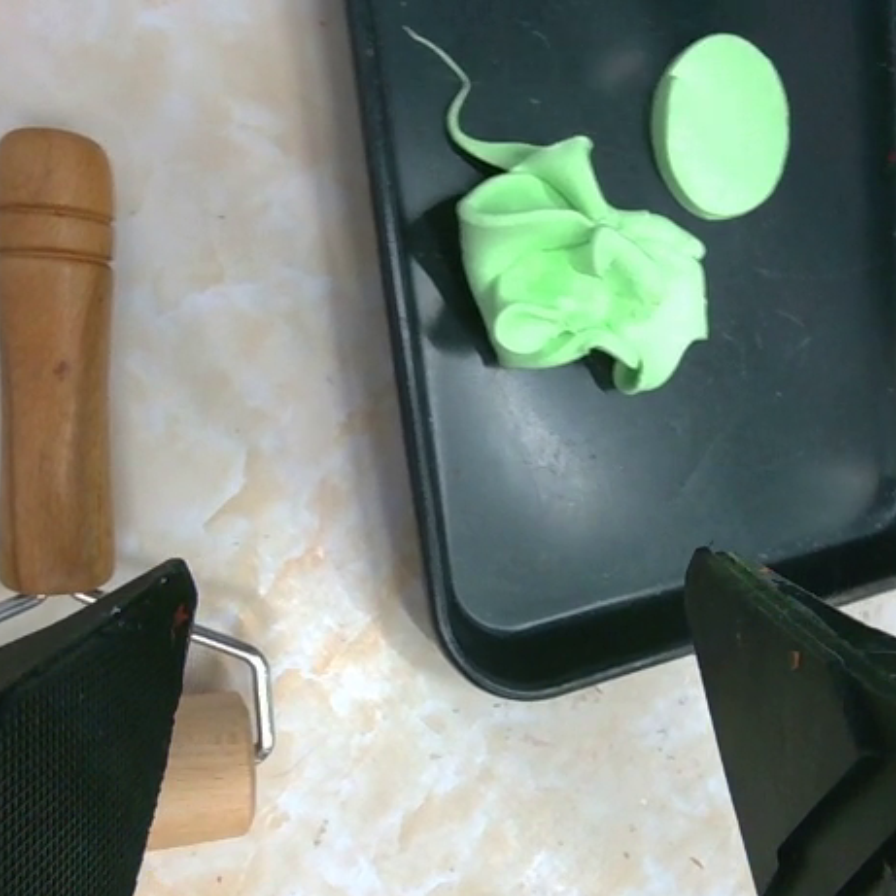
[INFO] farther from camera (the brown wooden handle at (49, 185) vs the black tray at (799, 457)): The black tray.
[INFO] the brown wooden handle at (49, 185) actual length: 115 mm.
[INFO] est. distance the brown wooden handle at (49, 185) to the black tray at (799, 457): 275 mm.
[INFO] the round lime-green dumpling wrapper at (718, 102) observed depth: 292 mm.
